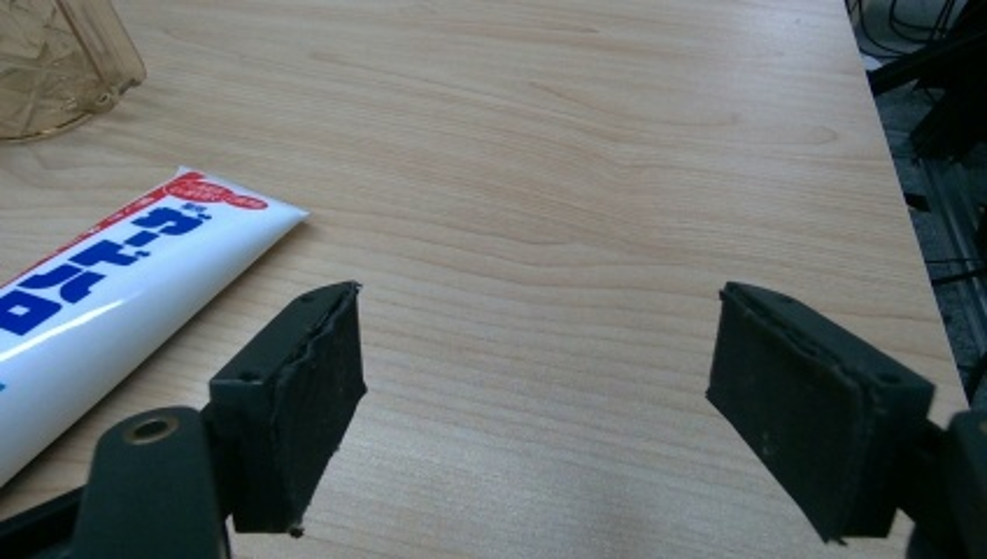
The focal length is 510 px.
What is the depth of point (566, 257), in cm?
18.4
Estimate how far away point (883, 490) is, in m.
0.066
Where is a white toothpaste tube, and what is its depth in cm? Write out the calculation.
Position in the image: (94, 308)
Edges: (63, 247), (153, 348)
Apparent span = sqrt((153 - 63)^2 + (348 - 247)^2) = 135 px
Actual span ≈ 4.1 cm
Depth = focal length * actual span / apparent span = 510 * 4.1 / 135 = 15.5 cm
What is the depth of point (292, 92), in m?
0.243
